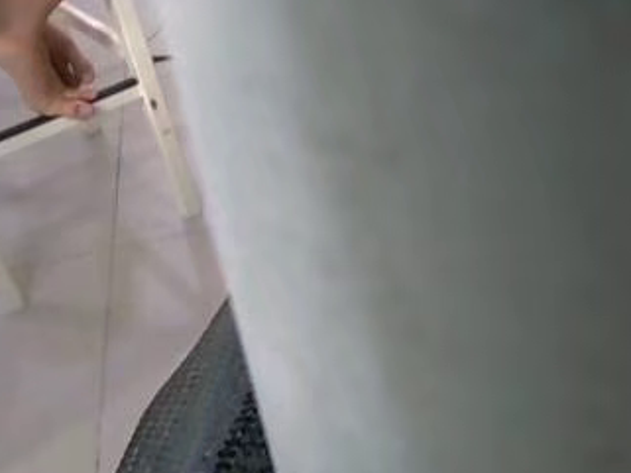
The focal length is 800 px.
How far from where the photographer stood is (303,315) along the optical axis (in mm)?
65

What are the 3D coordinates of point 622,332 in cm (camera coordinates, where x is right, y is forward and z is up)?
(2.2, 5.6, -0.7)

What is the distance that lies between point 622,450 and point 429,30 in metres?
0.036

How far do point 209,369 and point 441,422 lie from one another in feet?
0.077

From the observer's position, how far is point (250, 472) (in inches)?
2.86

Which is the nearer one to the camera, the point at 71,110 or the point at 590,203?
the point at 590,203

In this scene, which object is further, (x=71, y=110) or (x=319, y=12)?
(x=71, y=110)

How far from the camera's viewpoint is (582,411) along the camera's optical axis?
0.199 ft

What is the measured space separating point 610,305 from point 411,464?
0.022 meters

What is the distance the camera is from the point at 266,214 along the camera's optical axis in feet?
0.205

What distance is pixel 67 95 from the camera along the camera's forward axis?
1.042m

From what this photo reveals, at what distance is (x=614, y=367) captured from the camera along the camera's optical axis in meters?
0.058

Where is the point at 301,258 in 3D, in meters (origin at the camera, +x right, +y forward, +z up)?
(-0.001, 0.062, -0.002)

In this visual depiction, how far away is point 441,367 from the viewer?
6.2cm

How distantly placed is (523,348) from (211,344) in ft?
0.106

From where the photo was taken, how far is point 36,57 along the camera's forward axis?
994mm

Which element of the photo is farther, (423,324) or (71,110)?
(71,110)
